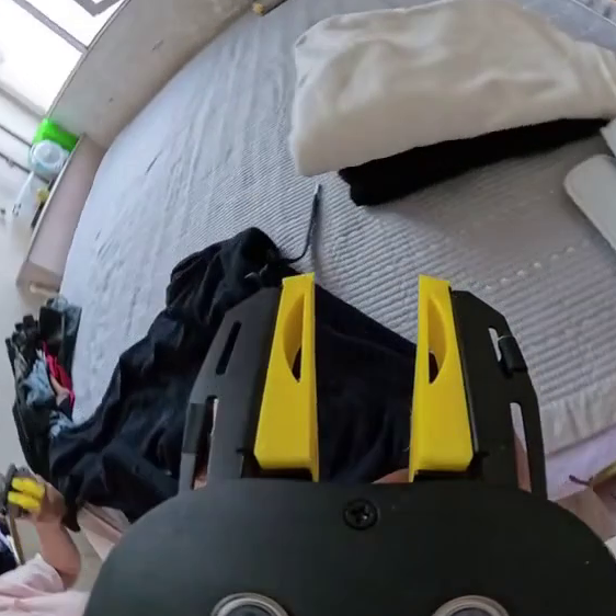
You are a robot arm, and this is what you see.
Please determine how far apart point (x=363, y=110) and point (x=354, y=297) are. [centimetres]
About 20.8 cm
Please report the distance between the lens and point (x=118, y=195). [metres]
About 1.278 m
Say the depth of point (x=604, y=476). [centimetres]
About 17.1 cm
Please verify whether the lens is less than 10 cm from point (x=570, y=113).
No
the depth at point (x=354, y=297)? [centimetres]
About 36.2 cm
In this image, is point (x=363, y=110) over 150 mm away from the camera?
Yes
